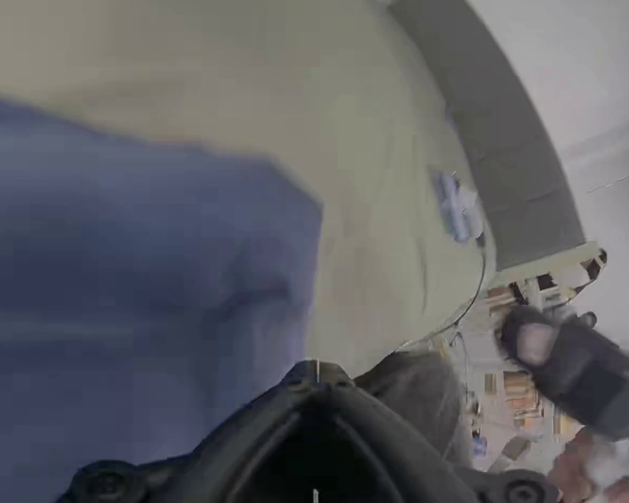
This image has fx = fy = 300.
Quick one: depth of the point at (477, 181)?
Around 78.4 centimeters.
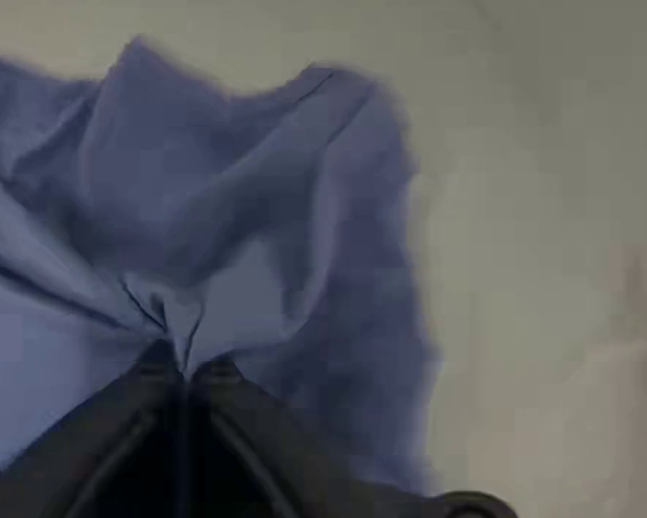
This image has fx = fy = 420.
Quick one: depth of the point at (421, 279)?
Around 21.4 centimeters.
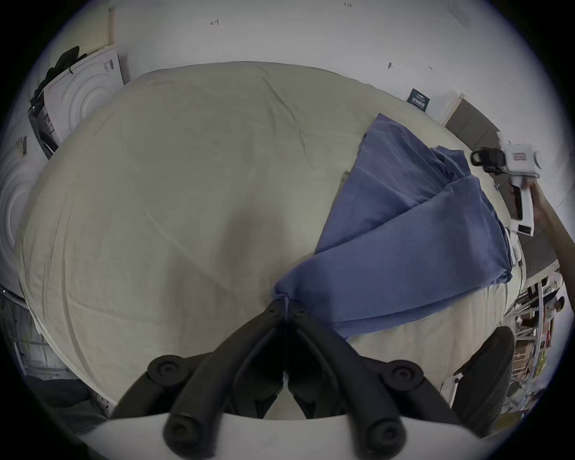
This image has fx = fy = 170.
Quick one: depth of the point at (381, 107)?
Around 37.2 centimeters.
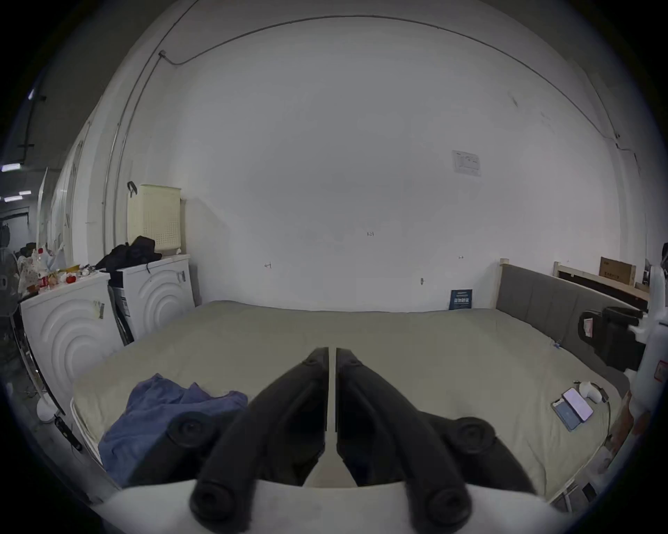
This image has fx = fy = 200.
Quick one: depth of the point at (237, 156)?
Around 110.6 centimeters.
